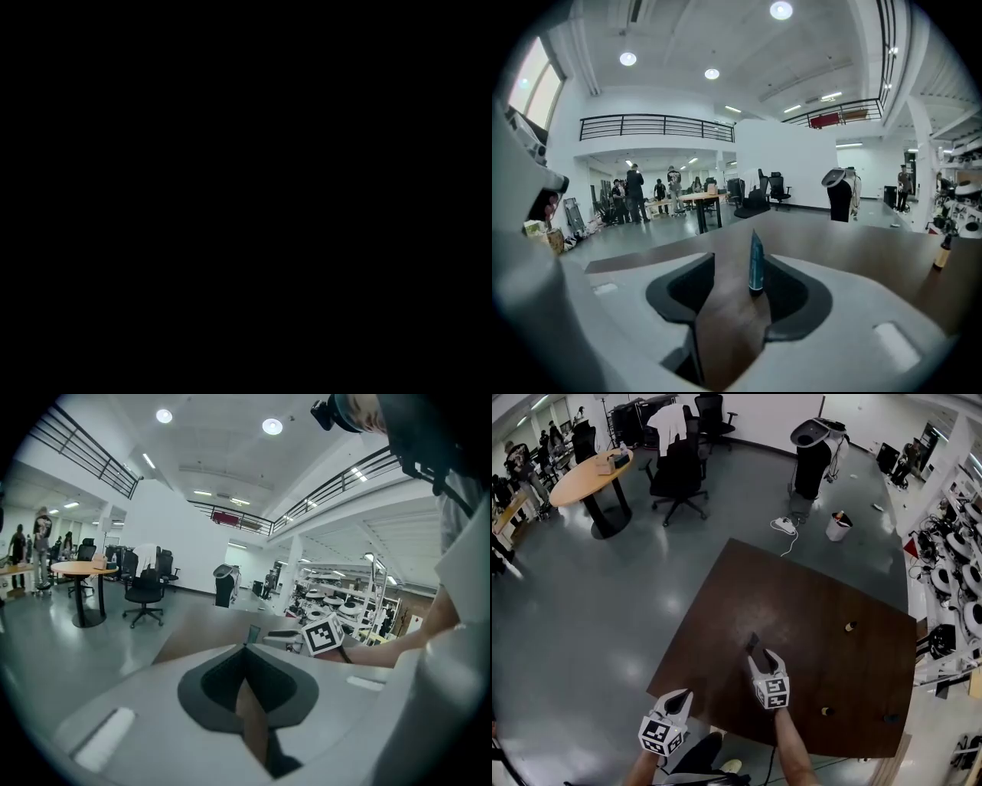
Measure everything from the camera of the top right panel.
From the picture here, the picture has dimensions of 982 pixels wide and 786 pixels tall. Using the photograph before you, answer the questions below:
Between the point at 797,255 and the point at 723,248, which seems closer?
the point at 797,255

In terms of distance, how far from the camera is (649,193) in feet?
17.283

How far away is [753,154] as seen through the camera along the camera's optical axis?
4.229 metres

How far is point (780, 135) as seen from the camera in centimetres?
333.3

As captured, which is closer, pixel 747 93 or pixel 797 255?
pixel 797 255

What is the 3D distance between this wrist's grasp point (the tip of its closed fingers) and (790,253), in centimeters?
21.4

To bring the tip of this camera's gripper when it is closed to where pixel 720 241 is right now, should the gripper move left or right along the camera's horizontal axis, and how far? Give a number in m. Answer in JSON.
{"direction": "left", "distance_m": 0.049}

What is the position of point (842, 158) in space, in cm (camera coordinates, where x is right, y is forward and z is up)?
(424.9, 366.8, 162.4)

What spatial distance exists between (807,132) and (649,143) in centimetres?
482.5

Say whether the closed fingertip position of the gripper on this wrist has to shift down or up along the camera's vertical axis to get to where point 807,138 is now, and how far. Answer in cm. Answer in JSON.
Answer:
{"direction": "up", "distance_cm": 174.3}

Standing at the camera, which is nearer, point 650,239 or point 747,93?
point 650,239

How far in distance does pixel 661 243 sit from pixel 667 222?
4.478 feet

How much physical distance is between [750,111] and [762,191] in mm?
6056

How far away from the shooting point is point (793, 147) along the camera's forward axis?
3.127 m

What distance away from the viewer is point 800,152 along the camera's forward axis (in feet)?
9.902

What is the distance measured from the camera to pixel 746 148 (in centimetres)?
443.3

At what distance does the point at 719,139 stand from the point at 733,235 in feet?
16.707

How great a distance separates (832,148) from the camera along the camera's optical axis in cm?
239.4

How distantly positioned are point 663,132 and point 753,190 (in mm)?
3770

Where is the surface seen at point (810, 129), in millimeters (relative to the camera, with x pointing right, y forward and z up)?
(2016, 2680, 1940)

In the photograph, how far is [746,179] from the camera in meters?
2.111

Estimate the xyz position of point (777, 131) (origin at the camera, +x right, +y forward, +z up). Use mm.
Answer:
(1260, 3380, 2173)

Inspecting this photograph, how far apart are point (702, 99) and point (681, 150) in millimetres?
2643

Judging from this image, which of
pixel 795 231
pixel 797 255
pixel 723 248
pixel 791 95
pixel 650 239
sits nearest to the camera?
pixel 797 255

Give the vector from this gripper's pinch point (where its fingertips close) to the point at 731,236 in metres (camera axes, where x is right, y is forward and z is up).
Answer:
(-0.015, 0.267, -0.073)

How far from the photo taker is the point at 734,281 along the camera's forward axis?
0.184 meters

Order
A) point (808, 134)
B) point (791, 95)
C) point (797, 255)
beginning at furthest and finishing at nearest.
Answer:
point (791, 95) → point (808, 134) → point (797, 255)
